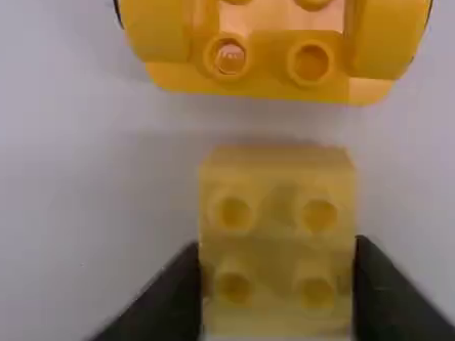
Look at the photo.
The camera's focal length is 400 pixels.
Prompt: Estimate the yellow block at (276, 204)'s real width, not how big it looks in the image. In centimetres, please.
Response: 3.0

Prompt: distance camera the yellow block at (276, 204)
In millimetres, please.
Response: 78

